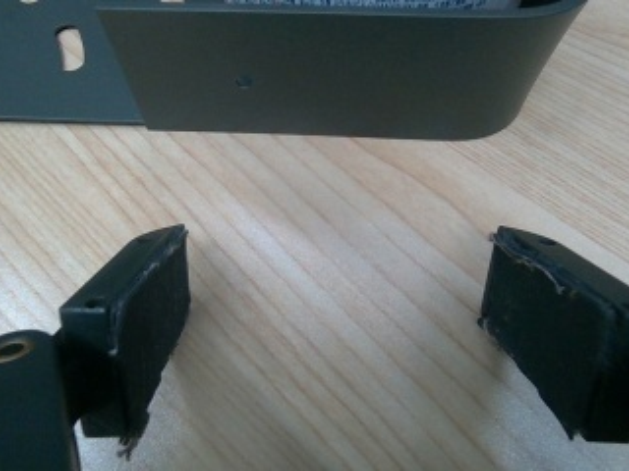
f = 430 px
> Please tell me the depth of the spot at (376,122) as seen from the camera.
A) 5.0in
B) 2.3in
A
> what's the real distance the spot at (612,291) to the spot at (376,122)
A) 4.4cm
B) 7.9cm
B
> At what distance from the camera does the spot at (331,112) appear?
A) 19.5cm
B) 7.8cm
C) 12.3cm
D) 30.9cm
C
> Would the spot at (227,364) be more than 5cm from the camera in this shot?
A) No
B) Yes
B
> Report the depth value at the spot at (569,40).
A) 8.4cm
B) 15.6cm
B
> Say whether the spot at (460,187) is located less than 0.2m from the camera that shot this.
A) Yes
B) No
A
